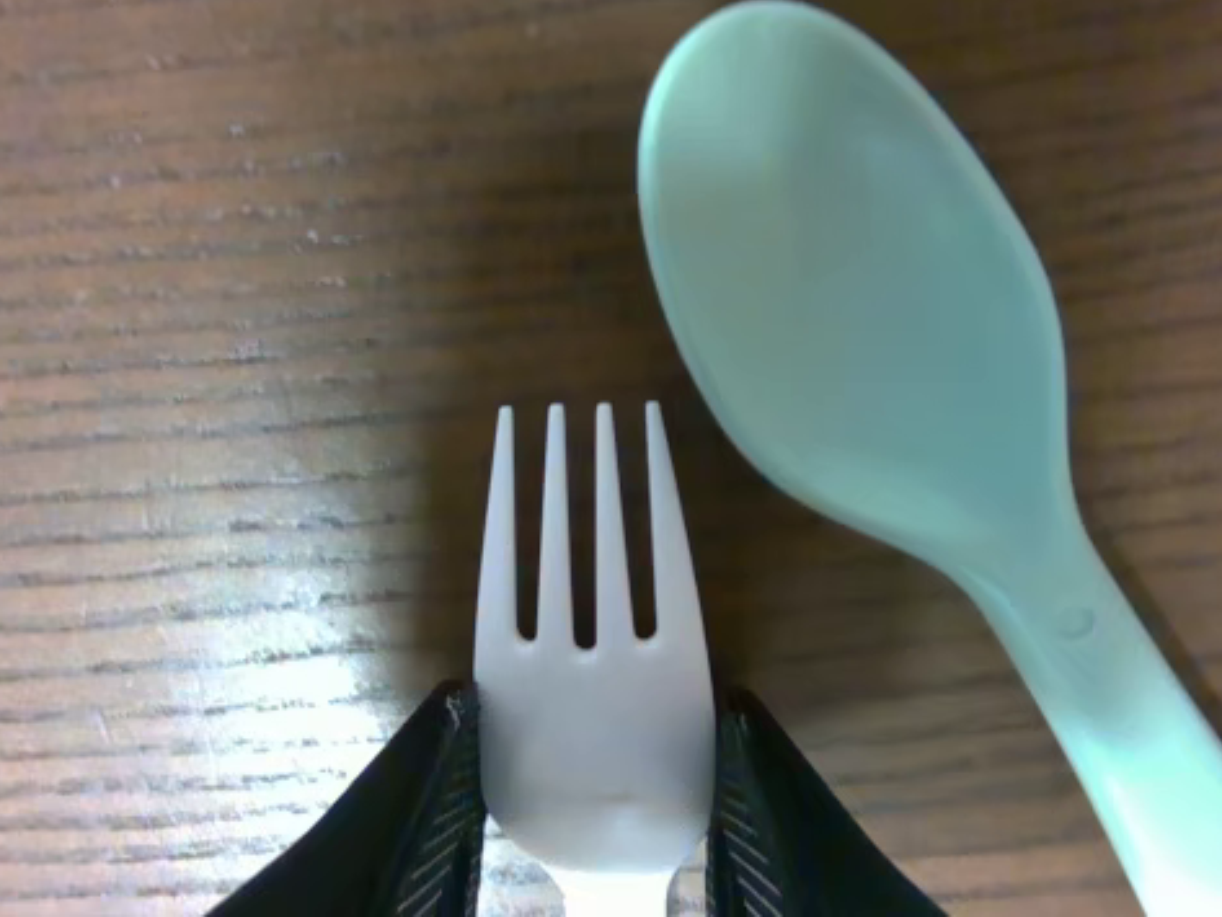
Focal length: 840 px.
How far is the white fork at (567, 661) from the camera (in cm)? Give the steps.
Real span ≈ 2.5 cm
Endpoints: (475, 667), (705, 654)
Apparent span = √((705 - 475)² + (667 - 654)²) = 230 px
Distance from the camera = focal length · real span / apparent span = 840 · 2.5 / 230 = 9.1 cm
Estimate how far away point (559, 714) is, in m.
0.090
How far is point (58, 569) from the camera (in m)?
0.095
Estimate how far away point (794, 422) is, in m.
0.084
